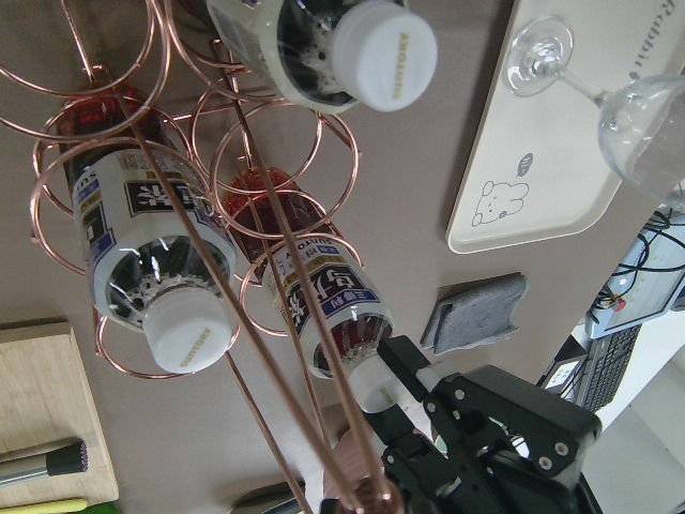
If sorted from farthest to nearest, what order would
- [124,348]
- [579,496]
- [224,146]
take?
1. [124,348]
2. [224,146]
3. [579,496]

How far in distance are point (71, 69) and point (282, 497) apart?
2.345 feet

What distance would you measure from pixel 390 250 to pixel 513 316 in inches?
11.12

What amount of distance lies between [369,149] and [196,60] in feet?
0.533

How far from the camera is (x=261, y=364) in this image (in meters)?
0.586

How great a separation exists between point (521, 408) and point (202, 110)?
0.288 meters

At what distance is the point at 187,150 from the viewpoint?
1.208 ft

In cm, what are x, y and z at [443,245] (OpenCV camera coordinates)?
(11.3, -1.6, 56.0)

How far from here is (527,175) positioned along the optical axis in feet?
1.738

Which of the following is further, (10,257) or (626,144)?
(10,257)

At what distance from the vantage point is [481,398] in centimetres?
26.7

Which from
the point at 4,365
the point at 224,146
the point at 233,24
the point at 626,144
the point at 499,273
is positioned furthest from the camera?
the point at 499,273

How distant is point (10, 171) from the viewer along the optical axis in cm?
34.4

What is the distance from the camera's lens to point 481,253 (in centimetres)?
59.5

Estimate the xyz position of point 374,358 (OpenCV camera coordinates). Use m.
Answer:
(0.019, 0.060, 0.302)

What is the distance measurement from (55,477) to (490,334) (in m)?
0.577

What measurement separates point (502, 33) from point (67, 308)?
1.439ft

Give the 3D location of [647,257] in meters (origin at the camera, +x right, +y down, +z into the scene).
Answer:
(0.508, -0.004, 0.830)

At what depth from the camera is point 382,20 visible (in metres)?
0.158

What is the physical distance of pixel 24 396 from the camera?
0.465 metres

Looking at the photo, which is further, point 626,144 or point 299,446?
point 299,446

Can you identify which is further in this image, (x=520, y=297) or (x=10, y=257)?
(x=520, y=297)

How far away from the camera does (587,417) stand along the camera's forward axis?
0.243m
